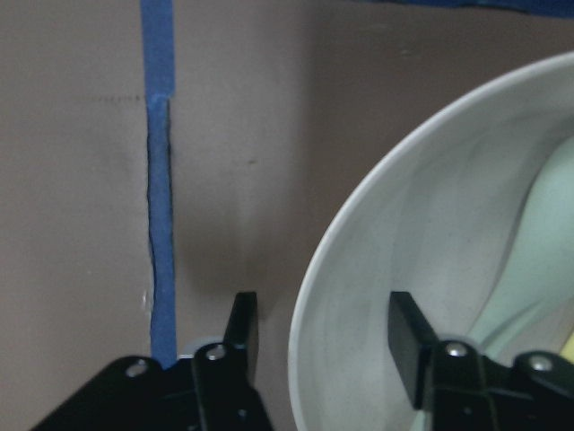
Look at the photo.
How much distance separates the camera from the surface at x=296, y=364? Answer in metres. Answer: roughly 0.14 meters
Determine whether the surface at x=470, y=396 or the surface at x=367, y=197 is closer to the camera. Answer: the surface at x=470, y=396
The surface at x=429, y=363 or the surface at x=137, y=247: which one is farther away from the camera? Answer: the surface at x=137, y=247
Estimate depth: the surface at x=531, y=381. Answer in metres. Answer: roughly 0.10 meters
Estimate the true distance between the surface at x=137, y=247 and the surface at x=531, y=381. Answer in metres. Answer: roughly 0.13 meters
Where along the depth axis is the surface at x=542, y=411, counting from the camera? Answer in metres. Answer: roughly 0.09 meters
